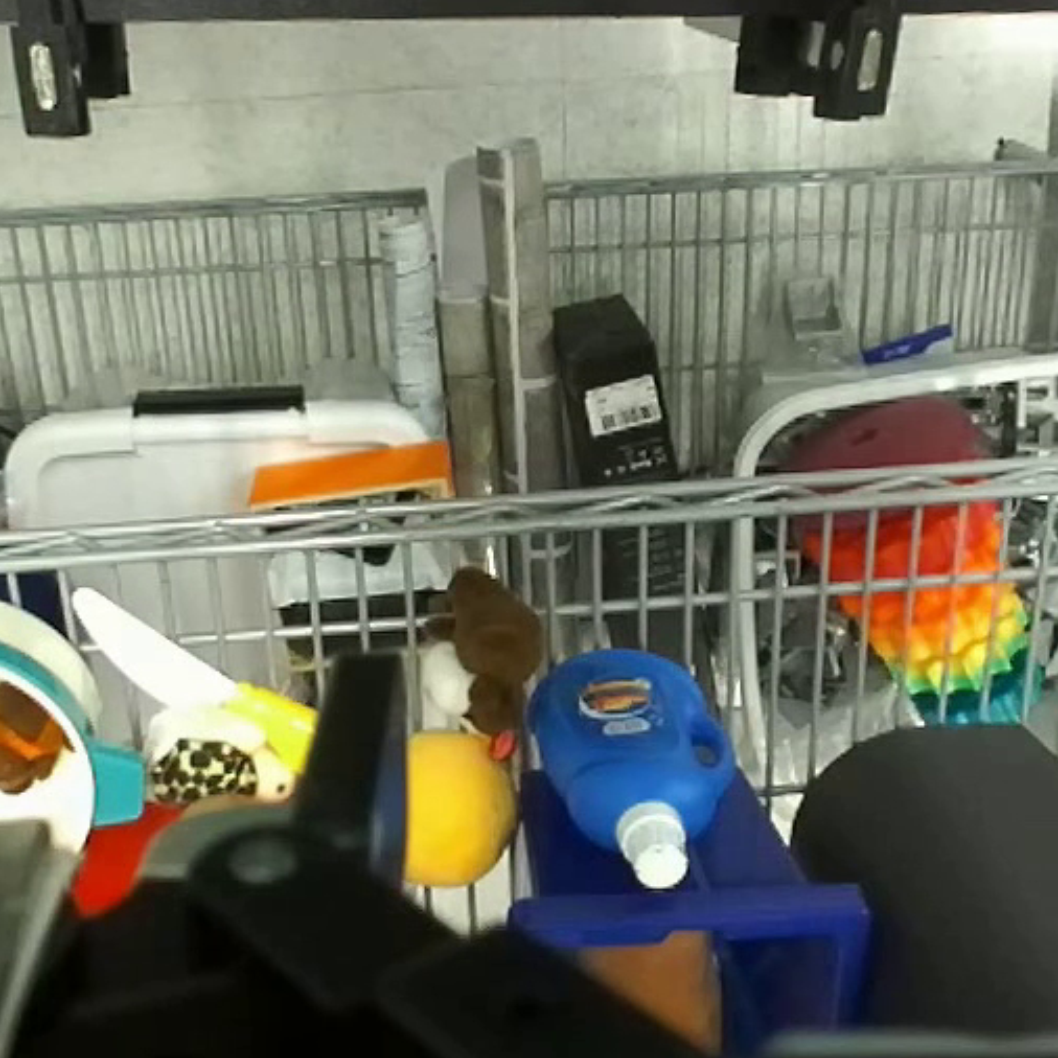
Could you tell me the width of the blue bottle, in centimeters?

7.1 centimetres, roughly.

Determine the physical width of the brown plush toy seen at (486, 653). I need it in centimeters.

Close to 4.3 centimetres.

What is the distance between the camera and the brown plush toy seen at (486, 653), in centimeters?

Its depth is about 62.2 centimetres.

What's the distance between the brown plush toy seen at (486, 653) and the blue bottle seen at (634, 751), in centimeters?

Straight line: 7.4 centimetres.

